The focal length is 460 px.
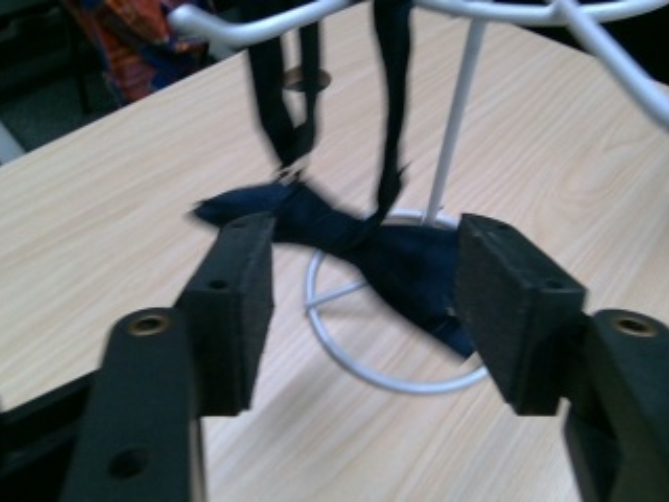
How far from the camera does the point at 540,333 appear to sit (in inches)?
3.06

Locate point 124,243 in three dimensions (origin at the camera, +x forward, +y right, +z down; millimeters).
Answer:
(314, -145, -5)

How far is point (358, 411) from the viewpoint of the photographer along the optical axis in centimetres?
24.6

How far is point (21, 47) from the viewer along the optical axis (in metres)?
1.60

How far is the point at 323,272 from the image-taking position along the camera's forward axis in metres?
0.30

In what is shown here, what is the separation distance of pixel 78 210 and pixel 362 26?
0.36m

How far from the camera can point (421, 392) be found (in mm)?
250

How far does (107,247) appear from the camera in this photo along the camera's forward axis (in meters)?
0.31

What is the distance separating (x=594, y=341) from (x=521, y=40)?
518 millimetres

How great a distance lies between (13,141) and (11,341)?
1.29 meters

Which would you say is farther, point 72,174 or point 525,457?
point 72,174

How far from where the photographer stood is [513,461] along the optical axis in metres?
0.23

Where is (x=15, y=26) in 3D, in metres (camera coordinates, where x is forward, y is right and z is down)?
(1.624, -1.146, -0.808)

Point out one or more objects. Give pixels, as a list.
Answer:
- cloth (385, 260)

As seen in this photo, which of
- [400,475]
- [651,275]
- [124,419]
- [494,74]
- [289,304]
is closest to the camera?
[124,419]

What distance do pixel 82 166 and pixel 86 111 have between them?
47.55 inches

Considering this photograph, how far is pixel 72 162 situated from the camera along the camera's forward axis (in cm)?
36.5

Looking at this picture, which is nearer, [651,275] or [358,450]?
[358,450]
